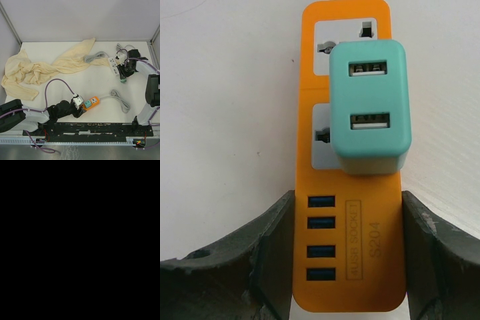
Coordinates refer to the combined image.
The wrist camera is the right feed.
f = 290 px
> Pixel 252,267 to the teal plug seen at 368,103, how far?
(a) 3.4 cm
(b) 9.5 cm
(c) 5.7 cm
(c) 5.7 cm
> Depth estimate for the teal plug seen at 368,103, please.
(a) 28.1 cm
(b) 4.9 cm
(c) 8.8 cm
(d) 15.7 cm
(c) 8.8 cm
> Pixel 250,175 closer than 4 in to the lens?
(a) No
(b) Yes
(a) No
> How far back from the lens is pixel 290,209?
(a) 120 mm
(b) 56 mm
(a) 120 mm
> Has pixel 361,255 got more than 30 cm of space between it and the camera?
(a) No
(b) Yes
(a) No
